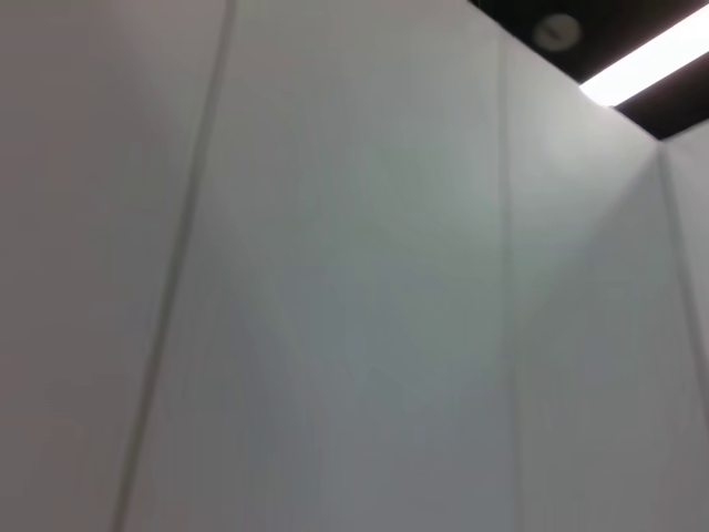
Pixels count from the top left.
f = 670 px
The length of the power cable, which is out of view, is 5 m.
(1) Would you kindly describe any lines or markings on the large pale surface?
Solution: The pale surface is plain and smooth, with thin darker lines running up it like seams.
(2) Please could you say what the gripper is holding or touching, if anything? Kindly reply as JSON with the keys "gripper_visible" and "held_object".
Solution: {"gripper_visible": false, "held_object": null}
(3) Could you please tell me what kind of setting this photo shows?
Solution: Indoors, looking up at pale walls
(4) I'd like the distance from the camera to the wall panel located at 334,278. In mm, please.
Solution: Approximately 598 millimetres.
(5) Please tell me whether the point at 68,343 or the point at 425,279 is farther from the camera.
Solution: The point at 425,279, by depth.
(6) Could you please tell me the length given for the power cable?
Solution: The power cable's length is given as 5 m.
